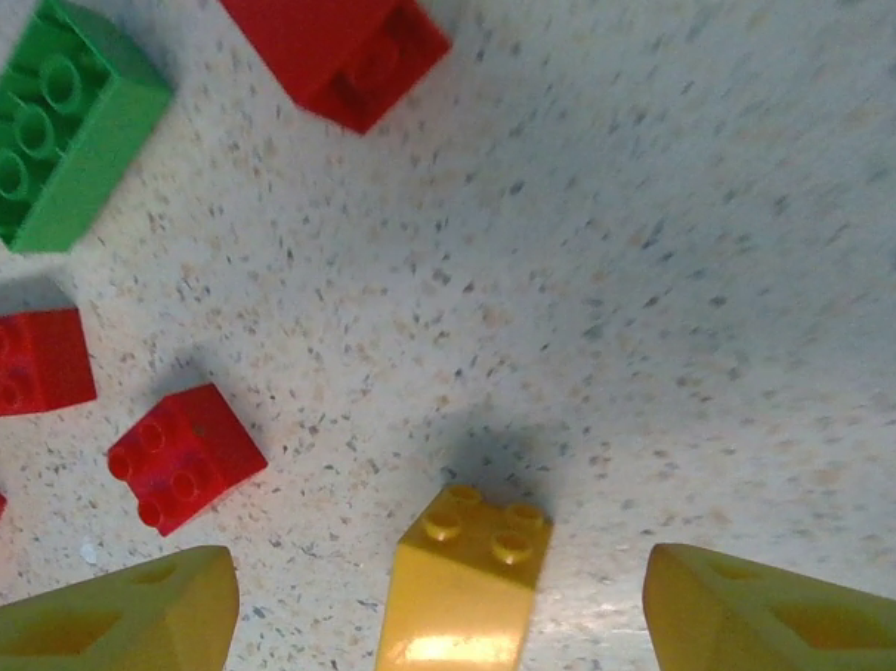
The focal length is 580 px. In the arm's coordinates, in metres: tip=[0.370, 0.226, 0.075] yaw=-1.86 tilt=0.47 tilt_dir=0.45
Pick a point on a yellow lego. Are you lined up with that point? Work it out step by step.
Yellow lego: at (466, 569)
Spot straight below the gripper: (514, 468)
Offset right in the picture ≈ -0.004 m
Offset up in the picture ≈ -0.014 m
Picture right, in the arm's axes = (cos(yaw), sin(yaw)) = (cos(-1.86), sin(-1.86)) = (-0.285, -0.958)
Picture up, in the arm's axes = (-sin(yaw), cos(yaw)) = (0.958, -0.285)
Move = offset right · picture right + offset up · picture up = -0.004 · (-0.285, -0.958) + (-0.014) · (0.958, -0.285) = (-0.012, 0.008) m
Target = tip + move = (0.370, 0.226) + (-0.012, 0.008) = (0.358, 0.234) m
Length of the move = √((-0.012)² + 0.008²) = 0.014 m
Lined up (within 0.02 m)? 0.014 < 0.02, so yes
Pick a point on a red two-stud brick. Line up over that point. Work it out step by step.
Red two-stud brick: at (189, 450)
Spot straight below the gripper: (514, 468)
Offset right in the picture ≈ -0.087 m
Offset up in the picture ≈ 0.003 m
Picture right, in the arm's axes = (cos(yaw), sin(yaw)) = (cos(-1.86), sin(-1.86)) = (-0.285, -0.958)
Picture up, in the arm's axes = (-sin(yaw), cos(yaw)) = (0.958, -0.285)
Move = offset right · picture right + offset up · picture up = -0.087 · (-0.285, -0.958) + 0.003 · (0.958, -0.285) = (0.028, 0.082) m
Target = tip + move = (0.370, 0.226) + (0.028, 0.082) = (0.398, 0.308) m
Length of the move = √(0.028² + 0.082²) = 0.087 m
Lined up to begin with (within 0.02 m)? 0.087 ≥ 0.02, so no
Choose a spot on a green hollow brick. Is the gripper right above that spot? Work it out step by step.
Green hollow brick: at (76, 104)
Spot straight below the gripper: (514, 468)
Offset right in the picture ≈ -0.111 m
Offset up in the picture ≈ 0.096 m
Picture right, in the arm's axes = (cos(yaw), sin(yaw)) = (cos(-1.86), sin(-1.86)) = (-0.285, -0.958)
Picture up, in the arm's axes = (-sin(yaw), cos(yaw)) = (0.958, -0.285)
Move = offset right · picture right + offset up · picture up = -0.111 · (-0.285, -0.958) + 0.096 · (0.958, -0.285) = (0.124, 0.079) m
Target = tip + move = (0.370, 0.226) + (0.124, 0.079) = (0.494, 0.305) m
Length of the move = √(0.124² + 0.079²) = 0.147 m
Lined up (within 0.02 m)? 0.147 ≥ 0.02, so no
